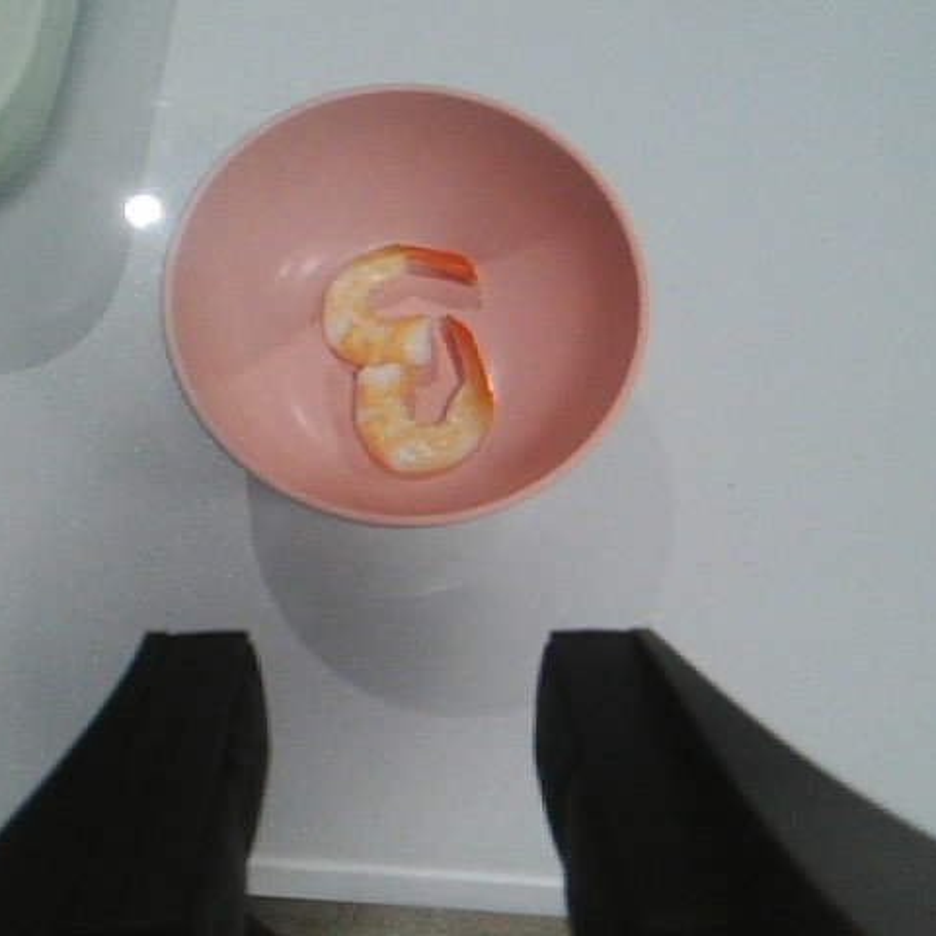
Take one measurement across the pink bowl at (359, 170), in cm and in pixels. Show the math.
Actual size ~ 13.5 cm
Opposite edges: (162, 306), (644, 306)
Apparent size = 644 - 162 = 482 px
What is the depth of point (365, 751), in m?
0.287
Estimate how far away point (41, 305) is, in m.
0.330
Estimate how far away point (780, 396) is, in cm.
32.7
